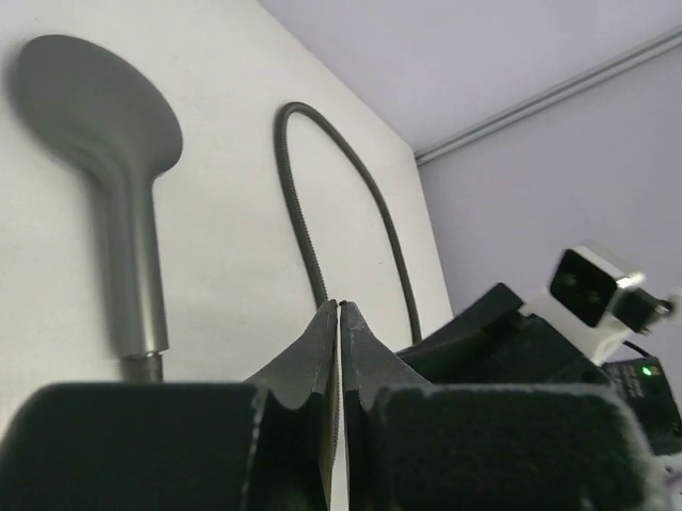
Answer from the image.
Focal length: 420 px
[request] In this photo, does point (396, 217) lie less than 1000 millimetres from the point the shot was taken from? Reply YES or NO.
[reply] YES
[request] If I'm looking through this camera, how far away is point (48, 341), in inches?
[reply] Estimated at 10.1 inches.
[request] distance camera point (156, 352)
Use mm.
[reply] Its depth is about 284 millimetres.
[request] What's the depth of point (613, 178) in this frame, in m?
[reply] Point (613, 178) sits about 0.781 metres away.
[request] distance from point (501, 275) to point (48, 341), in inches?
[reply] They're about 31.3 inches apart.
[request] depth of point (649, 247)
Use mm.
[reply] 731 millimetres or so.
